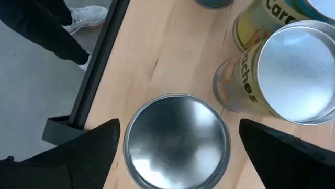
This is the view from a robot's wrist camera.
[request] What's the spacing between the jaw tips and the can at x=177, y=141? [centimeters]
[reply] About 1.2 cm from the can at x=177, y=141.
